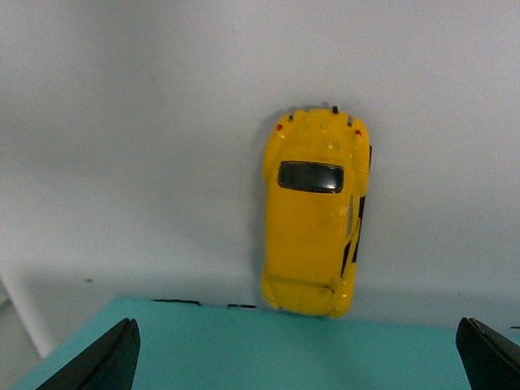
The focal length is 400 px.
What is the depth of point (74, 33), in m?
0.194
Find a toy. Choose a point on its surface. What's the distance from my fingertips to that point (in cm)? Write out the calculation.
Where the fingertips would meet: pixel (291, 322), depth ~ 10.2 cm
Toy: pixel (316, 207), depth ~ 15.9 cm
Forward = object depth - fingertip depth = 15.9 - 10.2 = 5.7 cm
Right of the fingertips ~ 1.5 cm
Down from the fingertips ~ -3.4 cm
Distance = sqrt(forward**2 + right**2 + down**2) = sqrt(5.7**2 + 1.5**2 + (-3.4)**2) = 6.8 cm
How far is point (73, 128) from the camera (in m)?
0.222
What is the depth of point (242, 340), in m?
0.213
